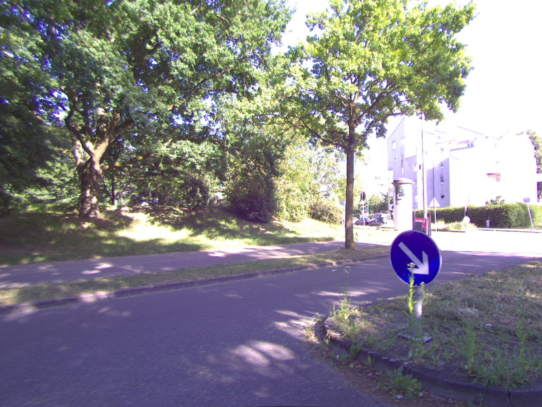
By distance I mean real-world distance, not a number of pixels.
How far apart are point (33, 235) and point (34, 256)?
13.5ft

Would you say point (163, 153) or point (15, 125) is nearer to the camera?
point (15, 125)

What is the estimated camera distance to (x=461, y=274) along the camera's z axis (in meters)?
8.39

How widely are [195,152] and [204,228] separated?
606cm

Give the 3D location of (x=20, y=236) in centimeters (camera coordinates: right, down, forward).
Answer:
(-1088, 139, 1496)

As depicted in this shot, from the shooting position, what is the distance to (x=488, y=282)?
629 centimetres

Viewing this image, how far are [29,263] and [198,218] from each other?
11.2 m

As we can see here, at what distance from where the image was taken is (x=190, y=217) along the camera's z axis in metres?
21.7

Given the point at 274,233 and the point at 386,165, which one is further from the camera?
the point at 386,165

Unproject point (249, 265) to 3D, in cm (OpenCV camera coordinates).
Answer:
(-66, 186, 1041)

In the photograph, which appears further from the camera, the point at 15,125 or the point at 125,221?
the point at 125,221

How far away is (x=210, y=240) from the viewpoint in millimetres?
17026

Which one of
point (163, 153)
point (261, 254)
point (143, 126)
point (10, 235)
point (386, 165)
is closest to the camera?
point (143, 126)

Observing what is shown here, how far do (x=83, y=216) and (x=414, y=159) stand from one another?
55519 millimetres

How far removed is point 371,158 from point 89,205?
104 feet

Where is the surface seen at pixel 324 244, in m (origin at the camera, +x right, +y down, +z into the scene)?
(2.69, 1.97, 16.68)

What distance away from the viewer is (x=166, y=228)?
19.1 meters

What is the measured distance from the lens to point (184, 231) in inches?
750

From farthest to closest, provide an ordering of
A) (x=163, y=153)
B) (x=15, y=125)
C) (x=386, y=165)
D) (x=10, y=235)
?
1. (x=386, y=165)
2. (x=163, y=153)
3. (x=10, y=235)
4. (x=15, y=125)

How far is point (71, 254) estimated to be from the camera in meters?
12.3

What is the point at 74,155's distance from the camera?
1907 cm

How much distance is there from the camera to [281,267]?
10.1 m

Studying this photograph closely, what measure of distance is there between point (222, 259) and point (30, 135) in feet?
24.9
